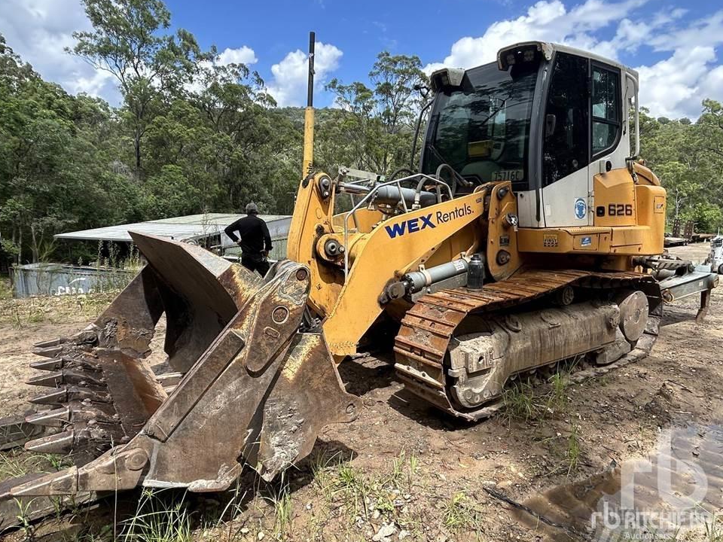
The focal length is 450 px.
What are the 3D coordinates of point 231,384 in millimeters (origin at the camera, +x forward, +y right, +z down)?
(2164, -627, 546)

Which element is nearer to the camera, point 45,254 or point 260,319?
point 260,319

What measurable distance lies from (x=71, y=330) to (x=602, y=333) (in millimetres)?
6696

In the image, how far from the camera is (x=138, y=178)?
2929 cm

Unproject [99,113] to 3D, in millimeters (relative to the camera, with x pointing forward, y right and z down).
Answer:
(30722, -18027, -10843)

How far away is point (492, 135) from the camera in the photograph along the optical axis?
4.41 metres

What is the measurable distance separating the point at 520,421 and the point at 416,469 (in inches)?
45.5

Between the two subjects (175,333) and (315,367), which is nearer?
(315,367)

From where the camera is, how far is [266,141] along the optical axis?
29.4m

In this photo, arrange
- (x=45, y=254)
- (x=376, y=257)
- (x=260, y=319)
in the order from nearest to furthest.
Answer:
(x=260, y=319) < (x=376, y=257) < (x=45, y=254)

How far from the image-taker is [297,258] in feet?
11.2

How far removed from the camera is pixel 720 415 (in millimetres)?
3918

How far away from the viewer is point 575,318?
171 inches

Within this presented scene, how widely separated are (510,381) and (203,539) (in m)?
2.78

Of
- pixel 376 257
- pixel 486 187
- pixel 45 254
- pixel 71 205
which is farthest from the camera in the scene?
pixel 71 205

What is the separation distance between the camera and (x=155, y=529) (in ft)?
7.34

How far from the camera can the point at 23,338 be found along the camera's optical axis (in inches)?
231

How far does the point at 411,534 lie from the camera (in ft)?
7.74

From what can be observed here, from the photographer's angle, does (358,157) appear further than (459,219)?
Yes

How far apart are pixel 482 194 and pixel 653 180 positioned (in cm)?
249

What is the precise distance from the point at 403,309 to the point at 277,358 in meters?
1.92

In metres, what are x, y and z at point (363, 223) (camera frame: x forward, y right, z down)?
(4.59, 0.02, -0.49)

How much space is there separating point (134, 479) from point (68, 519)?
0.81 m
